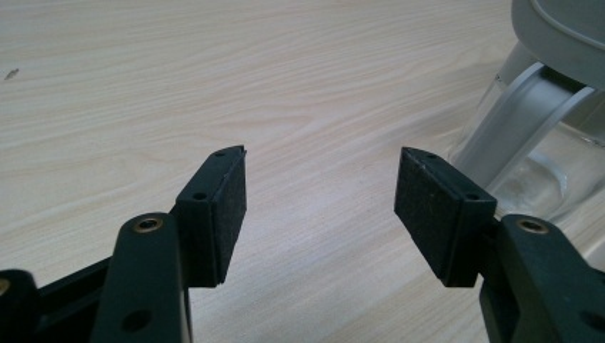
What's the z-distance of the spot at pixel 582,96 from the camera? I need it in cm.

11.3

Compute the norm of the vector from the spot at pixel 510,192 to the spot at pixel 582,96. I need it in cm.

7.3

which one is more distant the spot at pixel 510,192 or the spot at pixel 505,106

spot at pixel 510,192

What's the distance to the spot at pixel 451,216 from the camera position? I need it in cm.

7.9

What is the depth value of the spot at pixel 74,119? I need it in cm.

21.3

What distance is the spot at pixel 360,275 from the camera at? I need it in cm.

15.6

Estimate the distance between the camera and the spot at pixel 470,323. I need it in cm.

14.6

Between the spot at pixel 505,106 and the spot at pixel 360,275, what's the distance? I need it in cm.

10.1

